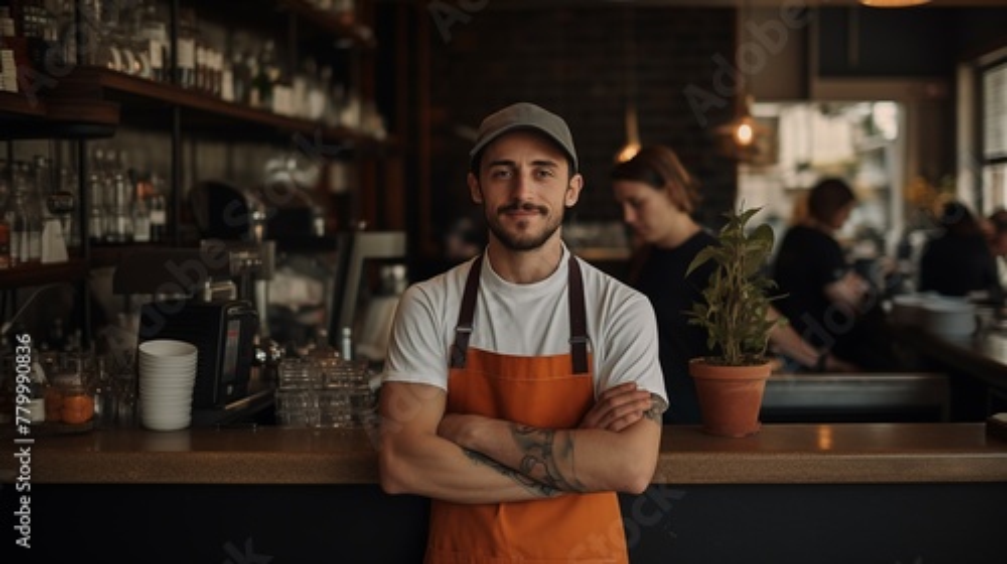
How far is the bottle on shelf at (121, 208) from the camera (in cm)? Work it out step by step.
Edges: (119, 165), (117, 243)
Real size ≈ 24.0 cm
Size in the image = √((119 - 117)² + (243 - 165)²) = 78 px
Focal length ≈ 1200 px
Distance = focal length · real size / size in the image = 1200 · 24.0 / 78 = 369.2 cm
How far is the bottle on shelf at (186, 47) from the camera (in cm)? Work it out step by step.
Edges: (186, 8), (186, 87)
Real size ≈ 26.1 cm
Size in the image = 87 - 8 = 79 px
Distance = focal length · real size / size in the image = 1200 · 26.1 / 79 = 396.5 cm
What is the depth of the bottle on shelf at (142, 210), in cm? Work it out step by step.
Edges: (139, 177), (142, 242)
Real size ≈ 20.9 cm
Size in the image = √((142 - 139)² + (242 - 177)²) = 65 px
Distance = focal length · real size / size in the image = 1200 · 20.9 / 65 = 385.8 cm
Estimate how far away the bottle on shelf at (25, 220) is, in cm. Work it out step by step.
Edges: (15, 161), (29, 263)
Real size ≈ 25.5 cm
Size in the image = √((29 - 15)² + (263 - 161)²) = 103 px
Distance = focal length · real size / size in the image = 1200 · 25.5 / 103 = 297.1 cm
